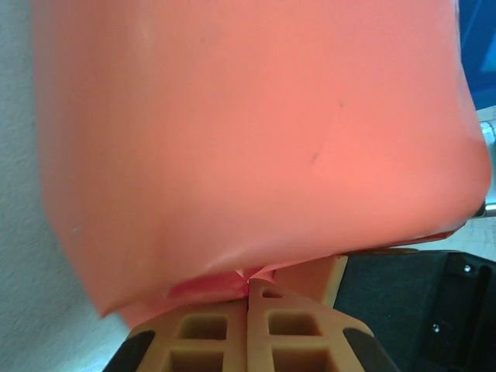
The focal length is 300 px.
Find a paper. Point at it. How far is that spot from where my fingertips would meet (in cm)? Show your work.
Where the fingertips would meet: at (247, 294), depth ≈ 9.4 cm
Paper: at (249, 139), depth ≈ 6.6 cm
Ahead = object depth − fingertip depth = 6.6 − 9.4 = -2.8 cm
Right of the fingertips ≈ 0.0 cm
Down from the fingertips ≈ -4.4 cm
Total distance = √(ahead² + right² + down²) = √((-2.8)² + 0.0² + (-4.4)²) = 5.2 cm
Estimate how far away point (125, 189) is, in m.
0.063
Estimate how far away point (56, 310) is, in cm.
9.2
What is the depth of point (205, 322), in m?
0.072
